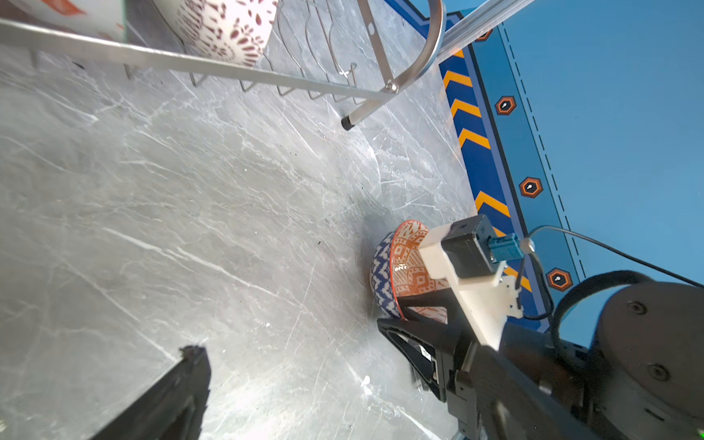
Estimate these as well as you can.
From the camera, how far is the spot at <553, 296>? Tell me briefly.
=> The depth is 24.4 in.
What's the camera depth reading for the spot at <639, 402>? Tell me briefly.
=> The spot at <639, 402> sits about 5.1 in away.
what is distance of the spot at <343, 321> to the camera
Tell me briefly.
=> The spot at <343, 321> sits about 10.9 in away.
